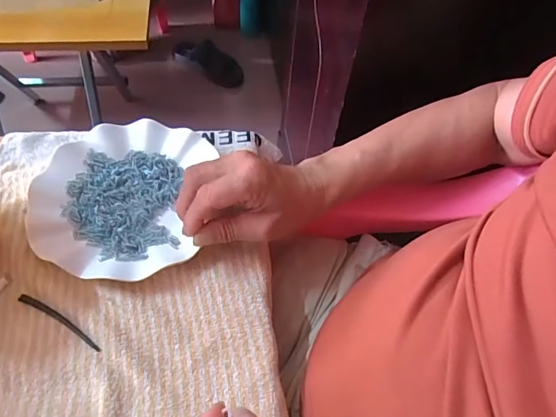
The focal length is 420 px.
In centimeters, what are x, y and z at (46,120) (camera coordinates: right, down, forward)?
(-68.8, -26.1, 123.2)

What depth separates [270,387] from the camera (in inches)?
13.09

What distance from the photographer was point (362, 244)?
461 millimetres

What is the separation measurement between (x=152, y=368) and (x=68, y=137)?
0.916ft

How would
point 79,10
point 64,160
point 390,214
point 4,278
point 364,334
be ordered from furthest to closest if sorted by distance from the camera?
point 79,10 → point 390,214 → point 64,160 → point 4,278 → point 364,334

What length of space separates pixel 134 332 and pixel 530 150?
0.36 metres

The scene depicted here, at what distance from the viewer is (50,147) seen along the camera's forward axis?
1.493 feet

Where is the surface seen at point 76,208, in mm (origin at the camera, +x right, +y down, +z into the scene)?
(-195, 0, 400)

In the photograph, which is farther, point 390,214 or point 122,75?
point 122,75

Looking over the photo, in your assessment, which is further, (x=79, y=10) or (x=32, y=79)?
(x=32, y=79)

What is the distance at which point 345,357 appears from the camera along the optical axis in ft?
1.01

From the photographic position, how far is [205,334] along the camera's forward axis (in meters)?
0.35

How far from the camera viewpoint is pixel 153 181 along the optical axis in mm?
424

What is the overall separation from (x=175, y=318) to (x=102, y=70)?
970 mm

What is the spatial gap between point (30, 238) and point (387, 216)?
0.36 metres

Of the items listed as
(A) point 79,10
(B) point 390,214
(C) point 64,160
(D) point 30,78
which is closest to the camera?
(C) point 64,160

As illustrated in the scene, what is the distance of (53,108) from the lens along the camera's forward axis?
1219mm

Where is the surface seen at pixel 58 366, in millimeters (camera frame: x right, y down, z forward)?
(-174, 125, 327)

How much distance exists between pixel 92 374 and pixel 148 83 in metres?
1.03

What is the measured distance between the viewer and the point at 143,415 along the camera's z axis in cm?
31.6

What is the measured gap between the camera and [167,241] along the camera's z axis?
1.284 feet

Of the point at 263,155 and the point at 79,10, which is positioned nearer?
the point at 263,155

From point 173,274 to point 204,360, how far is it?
0.08 metres
